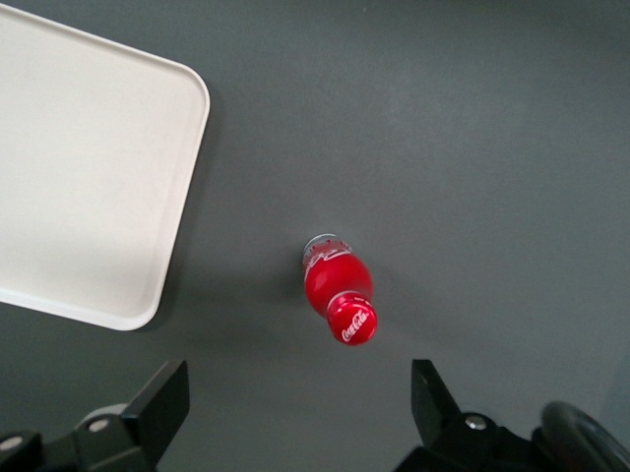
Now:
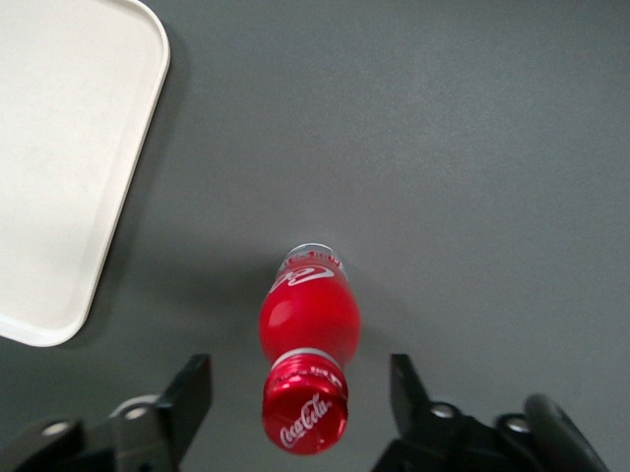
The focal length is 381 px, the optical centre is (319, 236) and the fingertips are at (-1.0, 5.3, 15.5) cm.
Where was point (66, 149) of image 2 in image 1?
[134, 178]
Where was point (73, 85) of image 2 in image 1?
[136, 130]
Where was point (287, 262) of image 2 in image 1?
[311, 248]
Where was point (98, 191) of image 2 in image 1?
[161, 207]
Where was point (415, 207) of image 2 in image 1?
[400, 201]
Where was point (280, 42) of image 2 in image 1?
[290, 87]
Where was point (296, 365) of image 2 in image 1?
[344, 299]
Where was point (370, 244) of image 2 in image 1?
[369, 231]
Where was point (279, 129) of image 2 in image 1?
[294, 151]
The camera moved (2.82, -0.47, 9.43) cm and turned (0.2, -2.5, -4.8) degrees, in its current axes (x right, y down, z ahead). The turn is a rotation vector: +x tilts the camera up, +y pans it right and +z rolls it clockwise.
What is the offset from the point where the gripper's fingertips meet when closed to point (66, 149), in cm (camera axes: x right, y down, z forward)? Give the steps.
Same point in image 1: (134, 178)
Lens distortion: small
Corrected for the turn = (134, 178) rotated by (-0.2, 2.5, 4.8) degrees = (159, 166)
Disparity in x = 159 - 66 = 93 px
Pixels from centre = 159 - 319 = -160 px
Depth = (focal length * move right - pixels from centre * move ahead) / disparity = (381 * 2.82 - (-160) * 9.43) / 93 = (1074.42 - (-1508.8)) / 93 = 2583.22 / 93 = 27.8 cm
Right of the camera ~ -18.8 cm
Down from the camera ~ -6.4 cm
From the fingertips = (right, down, depth) - fingertips = (-18.8, -6.4, 27.8) - (-1.0, 5.3, 15.5) = (-17.8, -11.7, 12.3) cm
If I closed now, would that point be between the fingertips? no
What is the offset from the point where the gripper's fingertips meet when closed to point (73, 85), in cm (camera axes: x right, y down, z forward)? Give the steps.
Same point in image 1: (136, 130)
Lens distortion: small
Corrected for the turn = (136, 130) rotated by (-0.2, 2.5, 4.8) degrees = (165, 119)
Disparity in x = 165 - 73 = 92 px
Pixels from centre = 165 - 319 = -154 px
Depth = (focal length * move right - pixels from centre * move ahead) / disparity = (381 * 2.82 - (-154) * 9.43) / 92 = (1074.42 - (-1452.22)) / 92 = 2526.64 / 92 = 27.5 cm
Right of the camera ~ -18.1 cm
Down from the camera ~ -11.1 cm
From the fingertips = (right, down, depth) - fingertips = (-18.1, -11.1, 27.5) - (-1.0, 5.3, 15.5) = (-17.1, -16.4, 12.0) cm
If I closed now, would that point be between the fingertips? no
